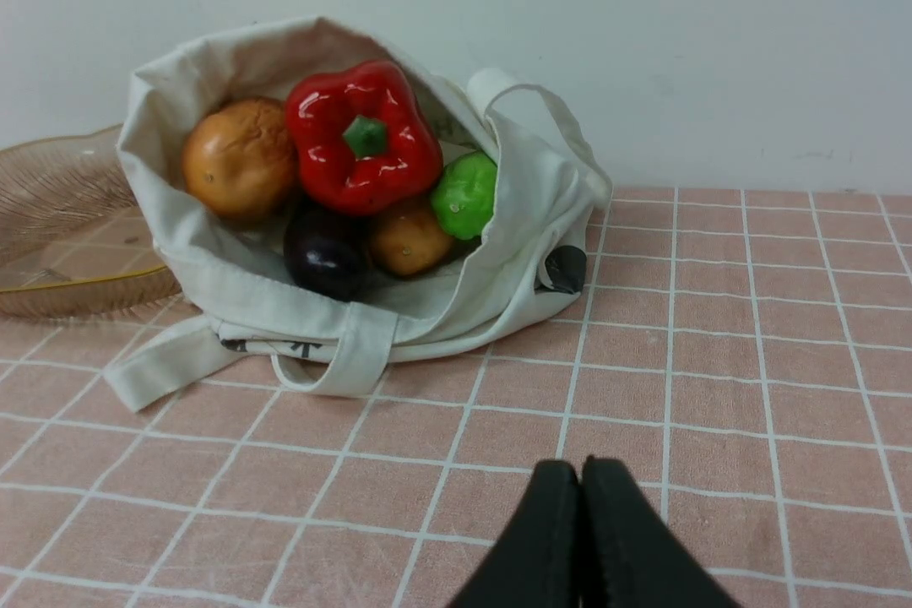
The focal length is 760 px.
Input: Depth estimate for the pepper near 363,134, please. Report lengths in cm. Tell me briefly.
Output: The pepper near 363,134 is at a depth of 40.0 cm.
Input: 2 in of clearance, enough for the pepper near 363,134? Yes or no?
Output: No.
